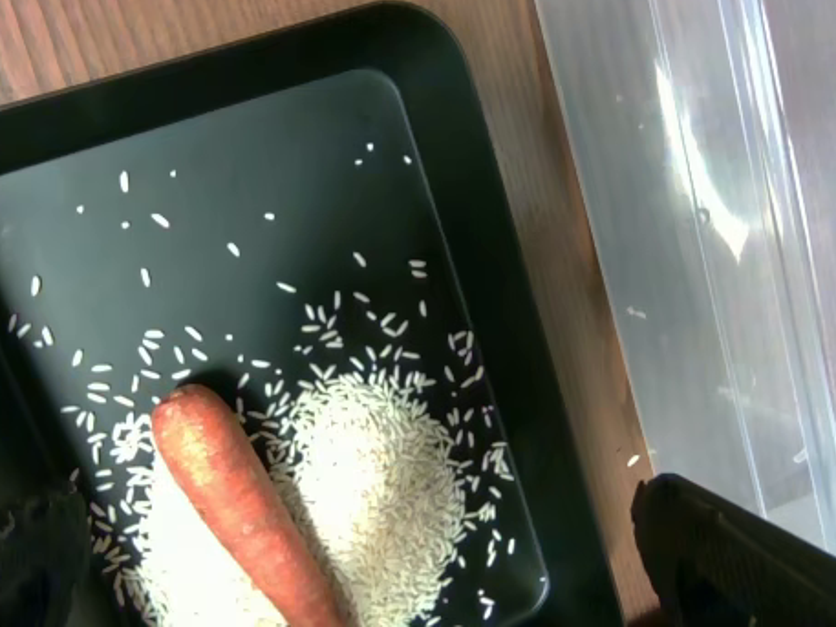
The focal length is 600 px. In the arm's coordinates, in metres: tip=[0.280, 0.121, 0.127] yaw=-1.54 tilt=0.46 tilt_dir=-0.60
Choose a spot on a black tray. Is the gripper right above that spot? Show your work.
Black tray: at (236, 127)
Going straight down, the gripper lands at: (254, 355)
Offset right in the picture ≈ -0.006 m
Offset up in the picture ≈ 0.084 m
Picture right, in the arm's axes = (cos(yaw), sin(yaw)) = (cos(-1.54), sin(-1.54)) = (0.031, -1.000)
Picture up, in the arm's axes = (-sin(yaw), cos(yaw)) = (1.000, 0.031)
Move = offset right × picture right + offset up × picture up = -0.006 × (0.031, -1.000) + 0.084 × (1.000, 0.031) = (0.084, 0.009) m
Target = tip + move = (0.280, 0.121) + (0.084, 0.009) = (0.364, 0.130) m
Length of the move = √(0.084² + 0.009²) = 0.084 m
Lined up (within 0.02 m)? 0.084 ≥ 0.02, so no
